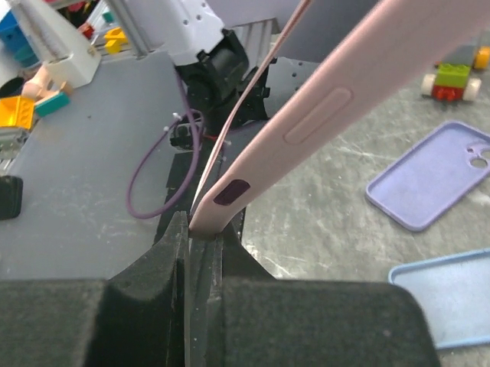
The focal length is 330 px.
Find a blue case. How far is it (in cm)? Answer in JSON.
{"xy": [474, 288], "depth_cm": 30.3}
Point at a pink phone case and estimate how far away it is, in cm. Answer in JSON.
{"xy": [410, 30], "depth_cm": 5.3}
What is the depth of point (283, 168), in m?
0.089
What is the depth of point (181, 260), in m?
0.097
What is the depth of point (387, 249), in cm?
35.0
